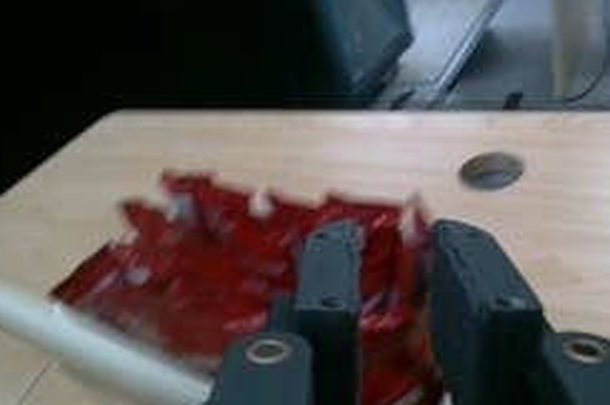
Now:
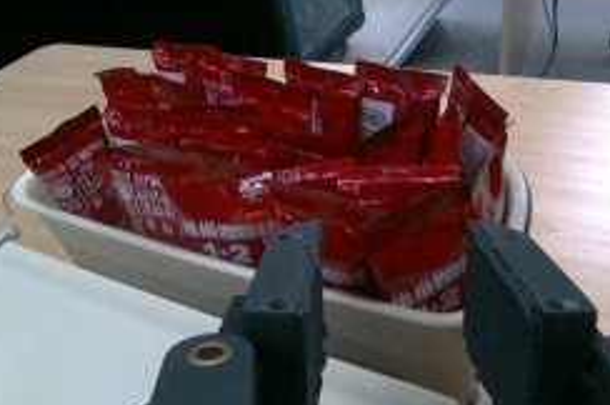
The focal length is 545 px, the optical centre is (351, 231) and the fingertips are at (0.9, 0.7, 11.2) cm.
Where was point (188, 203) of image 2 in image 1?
[182, 337]
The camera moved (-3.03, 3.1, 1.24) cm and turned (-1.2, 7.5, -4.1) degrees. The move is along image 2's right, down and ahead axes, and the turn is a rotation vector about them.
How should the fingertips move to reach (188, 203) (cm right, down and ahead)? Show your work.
Match in image 1: (182, 337)
Lens distortion: small
Without the rotation = (182, 337) rotated by (1.2, -7.5, 4.1) degrees = (94, 315)
Parallax in y = 315 - 203 = 112 px
Pixels from centre = 315 - 231 = 84 px
Depth = (focal length × move down - pixels from centre × move ahead) / parallax = (545 × 3.1 - 84 × 1.24) / 112 = (1689.5 - 104.16) / 112 = 1585.34 / 112 = 14.2 cm
Right of the camera = (x - centre x) × depth / focal length = (188 - 351) × 14.2 / 545 = -4.2 cm
Down from the camera = (y - centre y) × depth / focal length = (203 - 231) × 14.2 / 545 = -0.7 cm
Offset = (right, down, depth) - fingertips = (-4.2, -0.7, 14.2) - (0.9, 0.7, 11.2) = (-5.1, -1.4, 3.0) cm
If I closed now, would that point be between the fingertips? no
